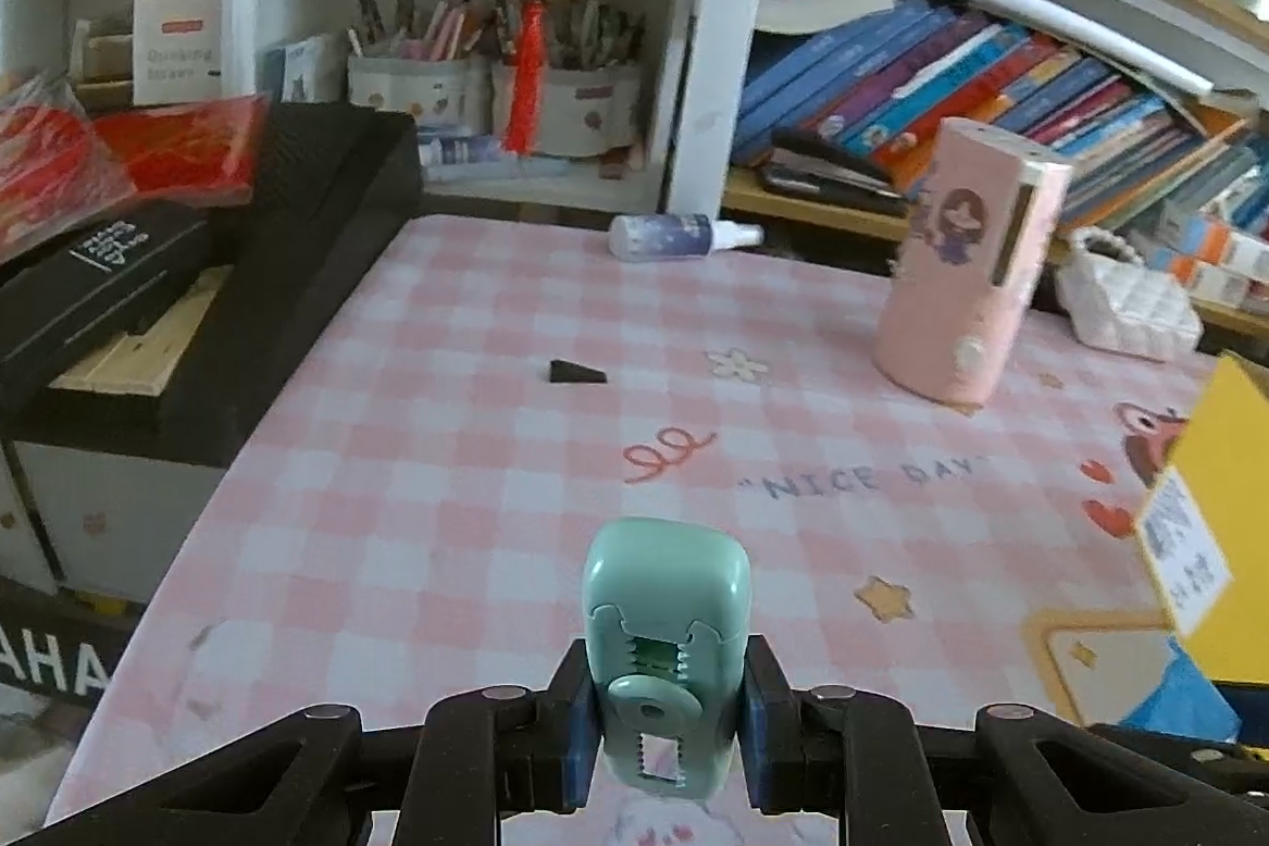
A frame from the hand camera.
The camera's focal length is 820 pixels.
Query: Set down on a tray, which would leave less free space on it, the white quilted purse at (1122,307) or the mint-green clip-like case at (663,586)? Return JSON.
Result: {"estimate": "the white quilted purse"}
Query: Would placing the mint-green clip-like case at (663,586) require more free space than placing the white quilted purse? Return JSON.
Result: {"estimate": "no"}
Query: From the viewpoint of someone looking out from the camera, is the pink cylinder at (984,219) on their left or right? Return JSON.
Result: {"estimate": "right"}
